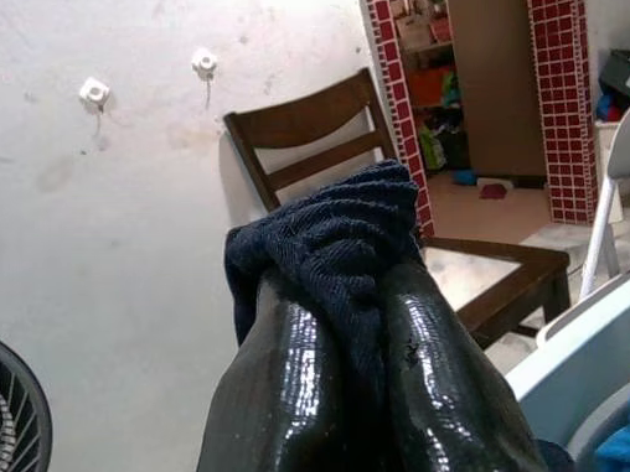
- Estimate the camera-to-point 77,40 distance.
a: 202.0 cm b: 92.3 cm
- b
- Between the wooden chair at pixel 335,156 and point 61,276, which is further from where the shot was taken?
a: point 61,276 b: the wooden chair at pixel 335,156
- b
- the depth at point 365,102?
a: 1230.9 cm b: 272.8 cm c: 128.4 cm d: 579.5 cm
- c
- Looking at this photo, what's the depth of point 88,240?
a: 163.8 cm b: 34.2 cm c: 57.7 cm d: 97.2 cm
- d
